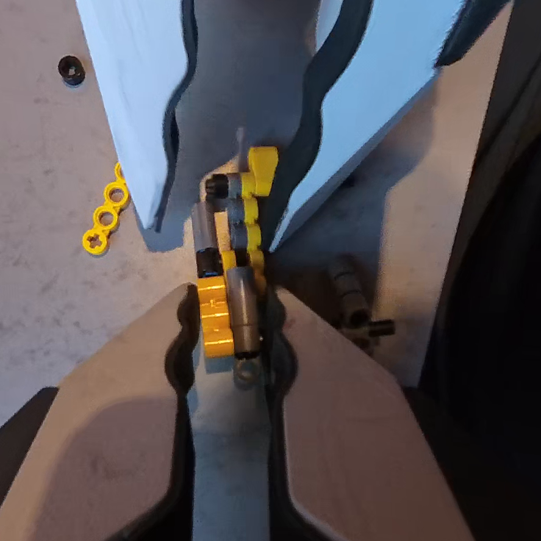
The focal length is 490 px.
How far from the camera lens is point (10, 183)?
15.6cm

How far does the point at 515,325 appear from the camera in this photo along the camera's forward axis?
0.728 feet

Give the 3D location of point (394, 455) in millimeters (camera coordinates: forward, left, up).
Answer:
(78, -20, -31)

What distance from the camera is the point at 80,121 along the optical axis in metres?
0.16

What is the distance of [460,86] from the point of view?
0.17 meters

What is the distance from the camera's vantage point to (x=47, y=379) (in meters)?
0.15

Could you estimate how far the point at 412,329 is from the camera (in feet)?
0.53

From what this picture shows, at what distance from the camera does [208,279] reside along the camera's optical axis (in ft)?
0.46

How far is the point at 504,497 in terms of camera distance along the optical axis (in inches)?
2.83

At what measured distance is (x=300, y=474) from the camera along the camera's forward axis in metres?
0.07

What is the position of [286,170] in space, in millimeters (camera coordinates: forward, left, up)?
(132, -3, 24)

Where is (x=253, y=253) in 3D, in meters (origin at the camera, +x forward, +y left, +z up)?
(0.146, 0.006, 0.003)
